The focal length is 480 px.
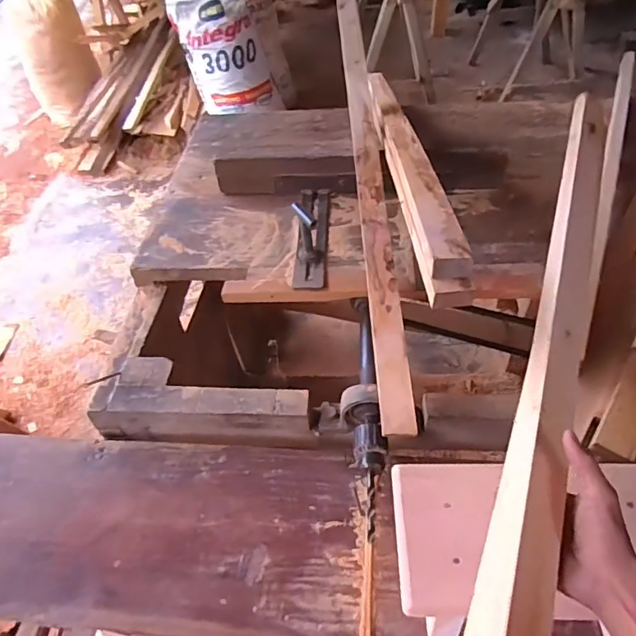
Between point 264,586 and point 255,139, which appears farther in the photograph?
point 255,139

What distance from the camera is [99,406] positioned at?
0.848 metres

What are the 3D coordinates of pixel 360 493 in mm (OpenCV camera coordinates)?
(67, 279, 765)

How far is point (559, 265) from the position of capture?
2.148 ft

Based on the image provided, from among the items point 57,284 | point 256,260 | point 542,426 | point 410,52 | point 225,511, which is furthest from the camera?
point 410,52

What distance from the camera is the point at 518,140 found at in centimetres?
121.1

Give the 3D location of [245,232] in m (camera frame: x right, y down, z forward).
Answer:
(-0.161, -0.188, 1.069)

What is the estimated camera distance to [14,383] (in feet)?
5.794

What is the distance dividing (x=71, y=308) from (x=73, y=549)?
58.43 inches

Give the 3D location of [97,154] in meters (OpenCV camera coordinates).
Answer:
(-1.122, -0.830, 2.459)

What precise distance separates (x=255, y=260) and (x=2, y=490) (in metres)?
0.609

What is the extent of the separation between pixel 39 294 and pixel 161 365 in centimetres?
145.8

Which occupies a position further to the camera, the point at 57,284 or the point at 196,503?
the point at 57,284

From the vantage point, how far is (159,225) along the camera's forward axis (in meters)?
1.091

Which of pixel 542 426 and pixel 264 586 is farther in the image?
pixel 264 586

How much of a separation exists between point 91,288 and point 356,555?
5.781 feet

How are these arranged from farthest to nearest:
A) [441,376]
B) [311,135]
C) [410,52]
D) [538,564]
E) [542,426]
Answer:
[410,52]
[441,376]
[311,135]
[542,426]
[538,564]

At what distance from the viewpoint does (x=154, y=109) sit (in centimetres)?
262.1

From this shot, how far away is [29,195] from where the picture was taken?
2.472m

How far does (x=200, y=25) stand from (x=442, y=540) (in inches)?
94.14

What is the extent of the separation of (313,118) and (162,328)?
2.478ft

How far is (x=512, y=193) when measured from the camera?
1108 mm

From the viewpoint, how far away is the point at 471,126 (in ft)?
4.211
